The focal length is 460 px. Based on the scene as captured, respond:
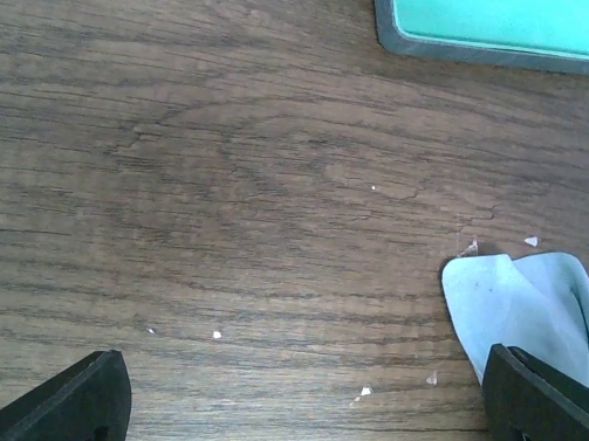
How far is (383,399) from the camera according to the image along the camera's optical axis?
0.198m

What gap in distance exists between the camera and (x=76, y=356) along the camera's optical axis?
163 mm

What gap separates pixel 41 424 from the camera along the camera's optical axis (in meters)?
0.067

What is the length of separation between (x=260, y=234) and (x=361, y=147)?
0.201 feet

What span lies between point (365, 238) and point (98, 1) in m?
0.145

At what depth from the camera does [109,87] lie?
17.5cm

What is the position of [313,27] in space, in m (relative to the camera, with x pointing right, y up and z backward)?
(0.008, 0.088, -0.205)

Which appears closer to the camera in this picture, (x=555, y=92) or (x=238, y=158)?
(x=238, y=158)

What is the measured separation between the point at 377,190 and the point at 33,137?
0.139m

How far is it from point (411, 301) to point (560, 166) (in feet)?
0.389

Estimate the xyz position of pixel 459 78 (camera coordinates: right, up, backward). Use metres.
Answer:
(0.084, 0.072, -0.228)

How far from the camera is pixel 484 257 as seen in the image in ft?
0.728

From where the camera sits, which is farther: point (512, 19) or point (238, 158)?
point (512, 19)

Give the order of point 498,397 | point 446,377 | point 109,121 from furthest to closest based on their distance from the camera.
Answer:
point 446,377, point 109,121, point 498,397

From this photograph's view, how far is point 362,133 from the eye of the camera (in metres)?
0.208

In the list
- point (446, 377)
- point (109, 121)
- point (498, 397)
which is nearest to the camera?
point (498, 397)

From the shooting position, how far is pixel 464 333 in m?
0.214

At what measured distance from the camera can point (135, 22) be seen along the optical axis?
18.1 centimetres

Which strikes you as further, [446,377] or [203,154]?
[446,377]

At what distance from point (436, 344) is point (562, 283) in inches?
3.27

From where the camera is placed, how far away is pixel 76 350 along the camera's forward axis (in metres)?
0.163

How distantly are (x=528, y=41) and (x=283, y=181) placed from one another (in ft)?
0.526

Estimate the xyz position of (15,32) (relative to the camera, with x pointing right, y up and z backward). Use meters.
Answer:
(-0.102, 0.069, -0.167)
